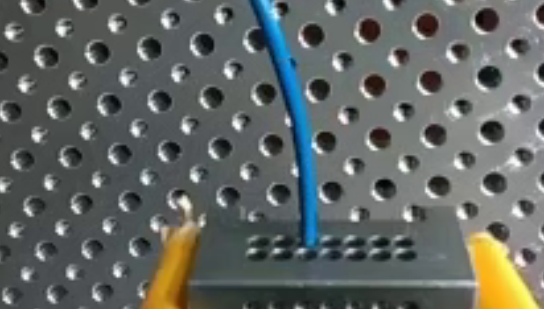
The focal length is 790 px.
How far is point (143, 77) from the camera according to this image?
0.297 metres

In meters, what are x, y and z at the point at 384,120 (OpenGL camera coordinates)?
(0.041, 0.012, -0.285)

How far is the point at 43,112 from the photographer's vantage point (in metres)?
0.311

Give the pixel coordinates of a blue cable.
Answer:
(275, 38)

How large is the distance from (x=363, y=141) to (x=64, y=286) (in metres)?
0.143

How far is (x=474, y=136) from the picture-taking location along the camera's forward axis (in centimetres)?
28.1

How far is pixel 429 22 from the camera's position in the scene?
0.275m

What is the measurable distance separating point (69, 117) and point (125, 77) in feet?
0.091

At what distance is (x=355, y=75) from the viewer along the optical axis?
11.05 inches

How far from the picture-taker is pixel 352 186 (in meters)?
0.297

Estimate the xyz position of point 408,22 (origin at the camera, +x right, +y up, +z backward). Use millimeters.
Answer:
(47, 45, -271)

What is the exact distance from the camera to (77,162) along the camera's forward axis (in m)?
0.320

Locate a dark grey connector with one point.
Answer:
(331, 268)

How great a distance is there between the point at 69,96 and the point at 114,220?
55 millimetres

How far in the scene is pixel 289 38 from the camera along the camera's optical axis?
0.281 meters

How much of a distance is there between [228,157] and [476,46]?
3.95 inches
